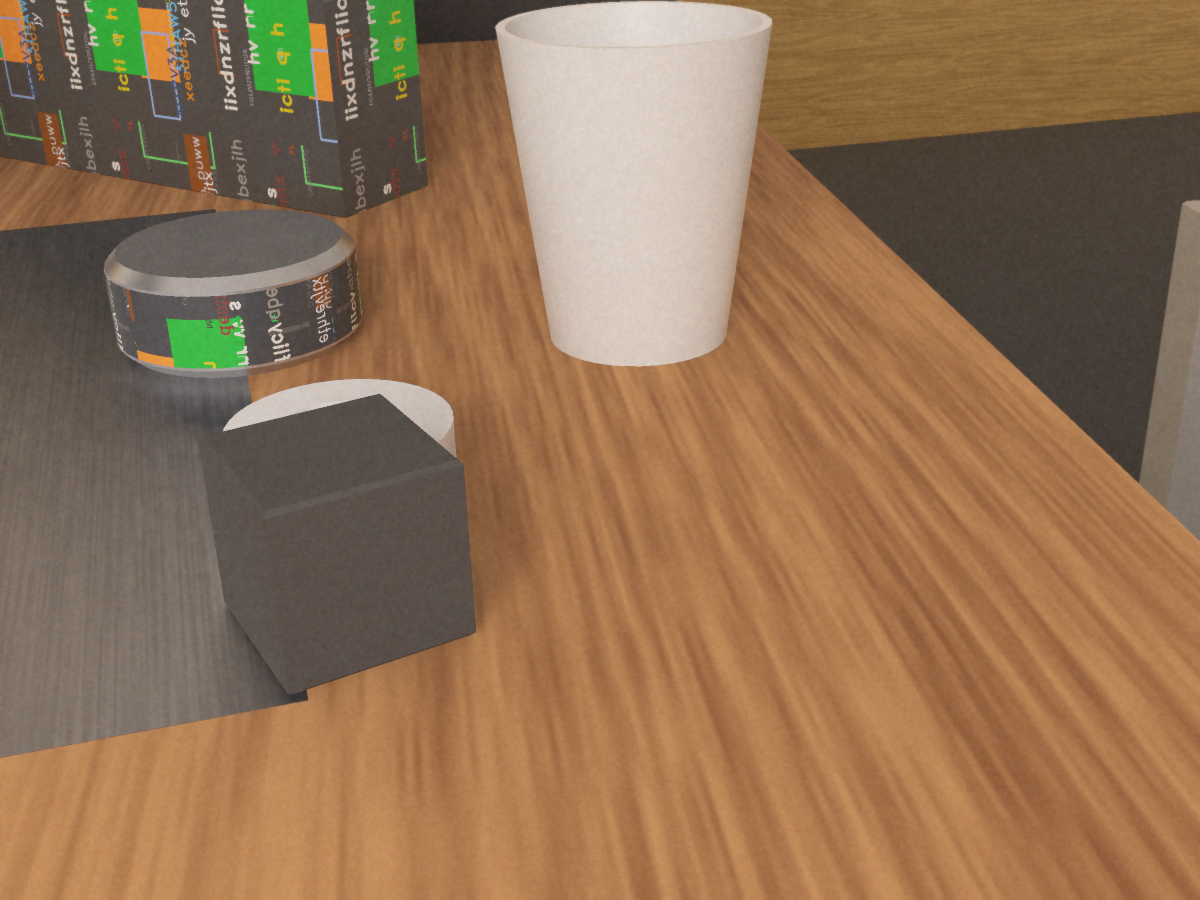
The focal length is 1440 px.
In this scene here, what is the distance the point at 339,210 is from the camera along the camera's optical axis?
64.3 cm

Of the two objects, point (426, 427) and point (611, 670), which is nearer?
point (611, 670)

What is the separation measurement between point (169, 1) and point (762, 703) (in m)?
0.48

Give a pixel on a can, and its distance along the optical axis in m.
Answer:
[234, 292], 0.464 m

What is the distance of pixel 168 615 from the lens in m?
0.35

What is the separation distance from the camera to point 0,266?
593 mm

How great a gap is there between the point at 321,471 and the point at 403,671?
49mm

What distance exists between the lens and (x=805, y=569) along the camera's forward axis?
1.177ft

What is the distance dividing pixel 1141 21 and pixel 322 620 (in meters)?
4.50

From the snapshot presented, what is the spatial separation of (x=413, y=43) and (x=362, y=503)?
0.40 meters

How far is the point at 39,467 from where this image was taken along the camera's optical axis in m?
0.42

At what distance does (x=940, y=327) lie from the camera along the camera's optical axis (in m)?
0.51

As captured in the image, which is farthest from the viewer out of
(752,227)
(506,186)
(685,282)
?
(506,186)

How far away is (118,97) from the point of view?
0.69 meters

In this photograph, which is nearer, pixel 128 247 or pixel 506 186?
pixel 128 247

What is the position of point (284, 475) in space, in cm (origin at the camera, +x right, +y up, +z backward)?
(-6.8, -0.5, -31.1)

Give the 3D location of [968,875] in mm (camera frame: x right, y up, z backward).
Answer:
(67, -77, -261)

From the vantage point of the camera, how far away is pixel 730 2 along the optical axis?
155.17 inches
